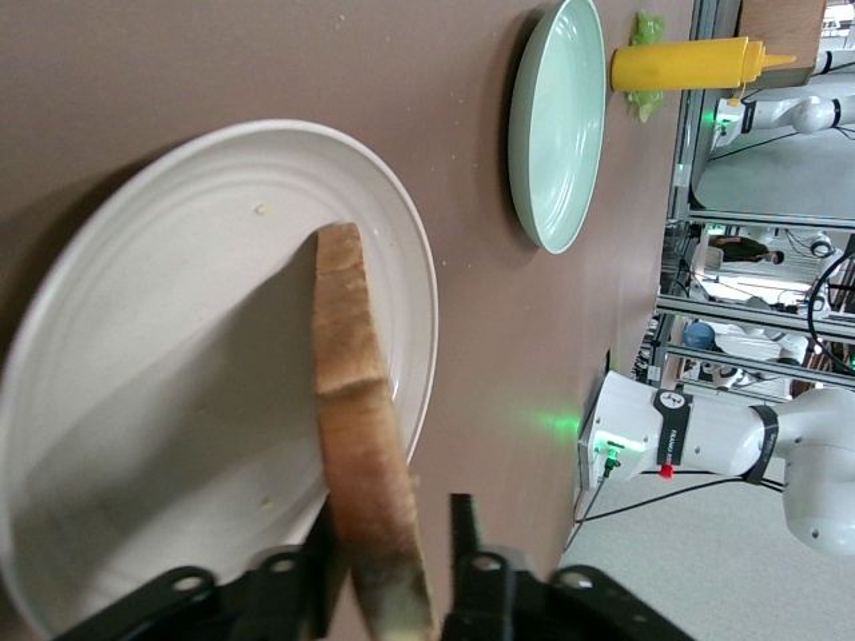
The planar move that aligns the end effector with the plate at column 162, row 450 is 8.0 cm to the left and 1.9 cm up.
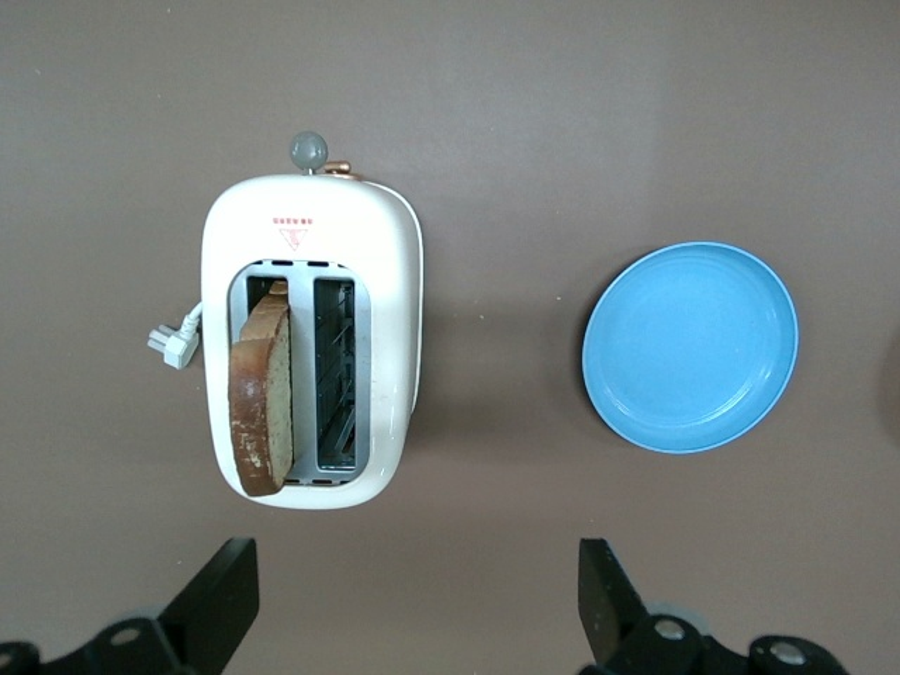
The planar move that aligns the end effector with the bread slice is 9.2 cm to the left and 4.7 cm up.
